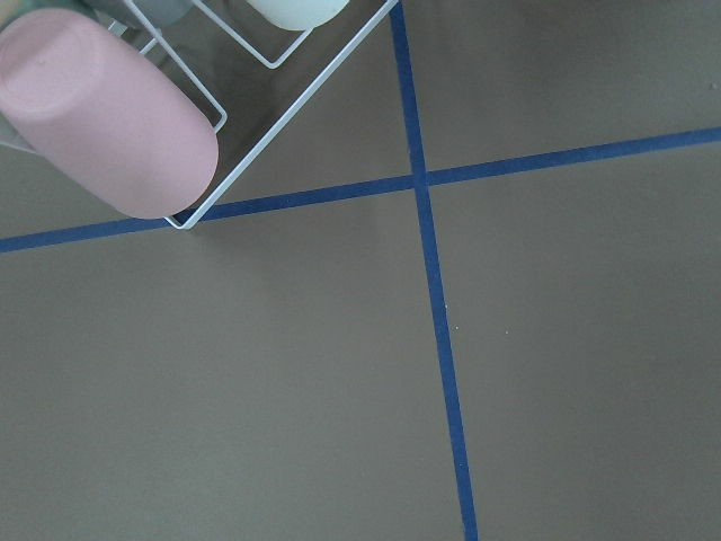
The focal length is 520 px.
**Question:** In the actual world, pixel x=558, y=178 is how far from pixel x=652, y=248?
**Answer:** 8.1 centimeters

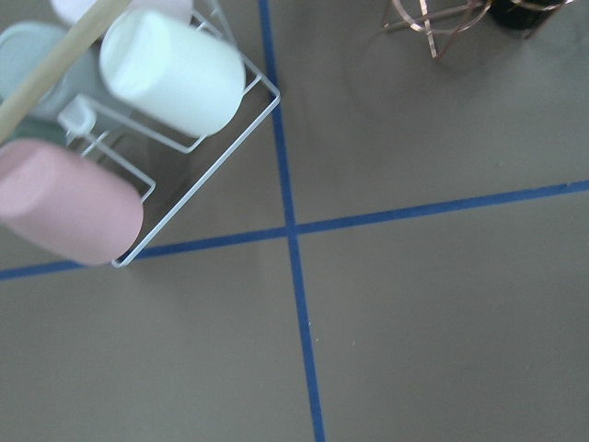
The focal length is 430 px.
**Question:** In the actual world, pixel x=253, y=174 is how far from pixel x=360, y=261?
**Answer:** 13.4 centimeters

